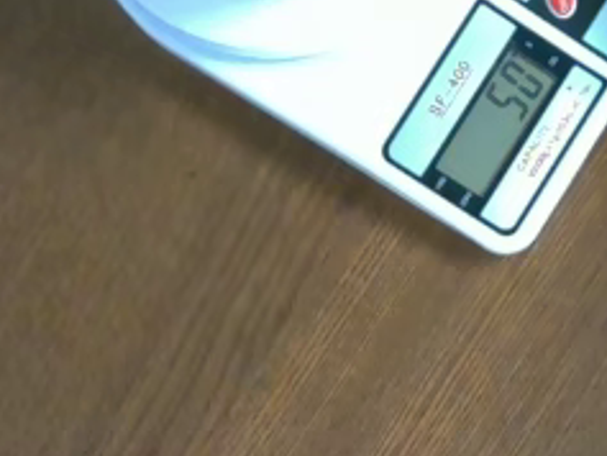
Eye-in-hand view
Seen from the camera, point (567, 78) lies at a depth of 0.292m.
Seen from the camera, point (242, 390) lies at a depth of 0.314m.
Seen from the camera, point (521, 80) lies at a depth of 0.294m.
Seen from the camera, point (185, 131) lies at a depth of 0.338m.
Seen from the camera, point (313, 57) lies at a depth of 0.305m.
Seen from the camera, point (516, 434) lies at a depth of 0.289m.
